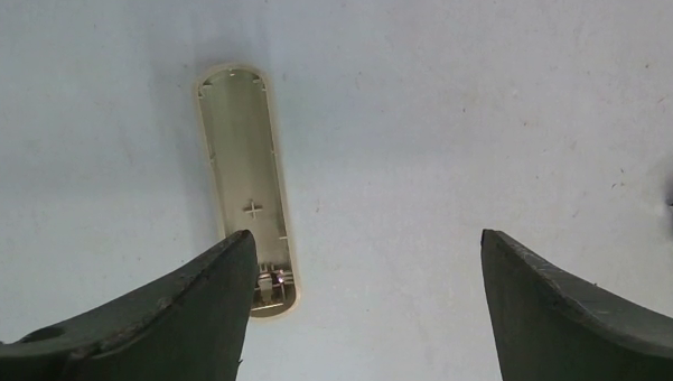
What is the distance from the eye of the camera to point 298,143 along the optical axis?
0.690 feet

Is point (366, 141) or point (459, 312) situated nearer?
point (366, 141)

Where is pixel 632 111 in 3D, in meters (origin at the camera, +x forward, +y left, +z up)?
(0.232, -0.150, 0.040)

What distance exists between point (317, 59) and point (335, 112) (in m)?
0.023

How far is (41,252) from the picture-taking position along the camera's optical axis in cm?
20.4

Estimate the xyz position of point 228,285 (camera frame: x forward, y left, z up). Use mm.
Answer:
(123, 27, -24)

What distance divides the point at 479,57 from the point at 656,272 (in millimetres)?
159

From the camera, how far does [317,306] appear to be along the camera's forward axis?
226mm

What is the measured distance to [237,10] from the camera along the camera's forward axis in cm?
19.6

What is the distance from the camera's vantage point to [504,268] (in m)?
0.121

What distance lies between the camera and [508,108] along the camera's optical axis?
0.727 ft

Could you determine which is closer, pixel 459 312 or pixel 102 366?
pixel 102 366

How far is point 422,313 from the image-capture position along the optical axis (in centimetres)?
23.5

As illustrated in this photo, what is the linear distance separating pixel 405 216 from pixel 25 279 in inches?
6.37

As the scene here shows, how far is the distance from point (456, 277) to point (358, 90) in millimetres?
103

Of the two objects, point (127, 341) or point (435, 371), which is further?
point (435, 371)

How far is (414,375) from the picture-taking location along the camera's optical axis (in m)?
0.242

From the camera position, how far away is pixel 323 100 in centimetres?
20.8

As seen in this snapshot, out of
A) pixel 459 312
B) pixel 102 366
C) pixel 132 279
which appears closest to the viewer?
pixel 102 366

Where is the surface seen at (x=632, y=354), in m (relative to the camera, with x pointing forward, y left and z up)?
(0.060, -0.039, -0.022)

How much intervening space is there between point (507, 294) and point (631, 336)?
2.06 inches

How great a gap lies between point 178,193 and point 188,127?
2.8 centimetres

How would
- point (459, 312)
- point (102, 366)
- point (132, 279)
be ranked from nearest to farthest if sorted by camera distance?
point (102, 366) < point (132, 279) < point (459, 312)
